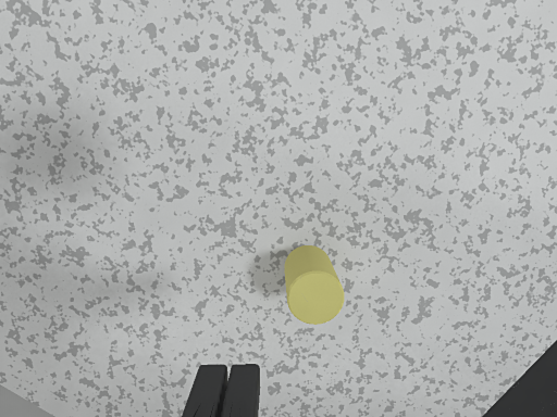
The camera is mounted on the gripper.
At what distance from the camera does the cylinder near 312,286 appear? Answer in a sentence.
The distance from the camera to the cylinder near 312,286 is 170 millimeters.
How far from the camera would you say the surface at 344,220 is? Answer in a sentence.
The surface at 344,220 lies at roughly 208 millimeters from the camera.
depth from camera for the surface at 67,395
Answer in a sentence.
Relative to the camera, the surface at 67,395 sits at a depth of 227 millimeters.
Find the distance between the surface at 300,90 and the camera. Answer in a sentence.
The camera is separated from the surface at 300,90 by 194 millimeters.
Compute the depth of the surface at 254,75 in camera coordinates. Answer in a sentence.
The estimated depth of the surface at 254,75 from the camera is 192 millimeters.
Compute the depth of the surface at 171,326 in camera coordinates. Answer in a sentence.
The surface at 171,326 appears at a camera distance of 219 millimeters.
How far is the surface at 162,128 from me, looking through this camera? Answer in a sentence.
The surface at 162,128 appears at a camera distance of 197 millimeters.
